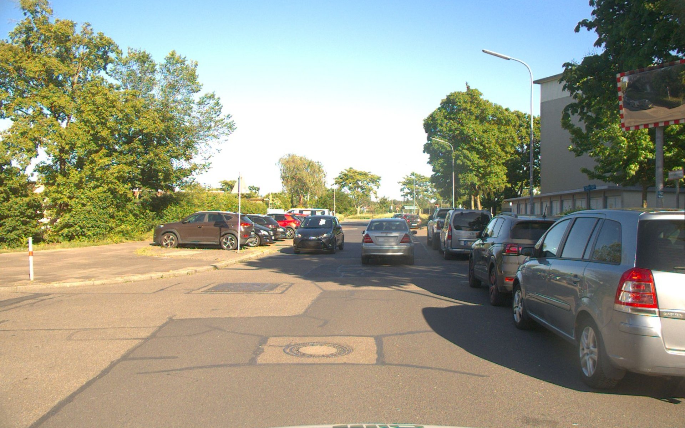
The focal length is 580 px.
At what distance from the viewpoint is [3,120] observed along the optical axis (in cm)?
2534

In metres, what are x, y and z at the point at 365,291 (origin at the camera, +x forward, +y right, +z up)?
(11.54, 0.35, -1.54)

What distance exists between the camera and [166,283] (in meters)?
13.5

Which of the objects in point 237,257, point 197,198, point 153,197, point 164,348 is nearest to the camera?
point 164,348

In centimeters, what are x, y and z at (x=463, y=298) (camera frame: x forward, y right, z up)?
(1067, 215, -155)

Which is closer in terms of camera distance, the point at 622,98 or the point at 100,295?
the point at 622,98

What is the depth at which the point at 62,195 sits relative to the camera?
24.5 meters

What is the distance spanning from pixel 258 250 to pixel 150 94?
13.8 metres

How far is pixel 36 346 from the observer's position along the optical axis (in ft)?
22.8

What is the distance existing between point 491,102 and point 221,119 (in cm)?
3777

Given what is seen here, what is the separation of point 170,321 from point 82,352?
6.71 feet

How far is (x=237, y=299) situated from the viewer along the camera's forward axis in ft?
34.4

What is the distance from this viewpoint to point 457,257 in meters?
21.2

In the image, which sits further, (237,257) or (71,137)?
(71,137)

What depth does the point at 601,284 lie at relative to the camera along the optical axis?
5196 millimetres

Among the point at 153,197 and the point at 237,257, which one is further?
the point at 153,197

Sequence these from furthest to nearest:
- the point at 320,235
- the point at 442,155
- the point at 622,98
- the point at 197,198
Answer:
the point at 442,155
the point at 197,198
the point at 320,235
the point at 622,98

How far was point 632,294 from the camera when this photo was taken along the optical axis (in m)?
4.71

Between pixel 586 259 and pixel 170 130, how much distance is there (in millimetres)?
27268

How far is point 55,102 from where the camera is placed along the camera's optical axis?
24.2 m

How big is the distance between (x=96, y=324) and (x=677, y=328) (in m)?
7.42

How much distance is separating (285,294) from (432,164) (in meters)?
52.2

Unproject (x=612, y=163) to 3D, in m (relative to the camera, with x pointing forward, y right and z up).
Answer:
(23.84, 10.95, 1.86)
